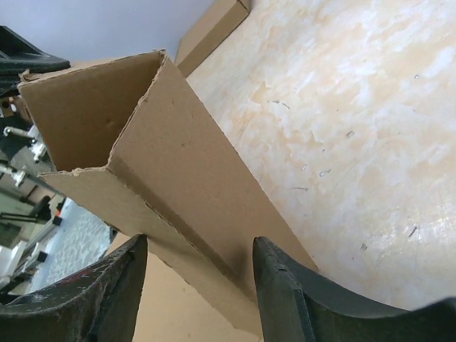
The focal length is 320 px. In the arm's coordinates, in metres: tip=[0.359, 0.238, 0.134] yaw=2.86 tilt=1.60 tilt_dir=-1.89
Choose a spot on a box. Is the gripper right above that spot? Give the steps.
Box: pixel (140, 151)
Going straight down, the gripper lands at: (196, 242)
Gap right in the image: about 0.027 m, ignoring height (the point only appears left of the landing spot because of the viewpoint)
Gap up in the image: about -0.002 m
Image right, in the arm's axes = (cos(yaw), sin(yaw)) = (cos(2.86), sin(2.86)) = (-0.961, 0.278)
Image up, in the arm's axes = (-sin(yaw), cos(yaw)) = (-0.278, -0.961)
Move = gap right * image right + gap up * image up = 0.027 * (-0.961, 0.278) + (-0.002) * (-0.278, -0.961) = (-0.025, 0.009) m
New position = tip + move = (0.359, 0.238) + (-0.025, 0.009) = (0.334, 0.247) m
Distance to move = sqrt((-0.025)^2 + 0.009^2) = 0.027 m
Lined up (within 0.02 m)? 0.027 >= 0.02, so no
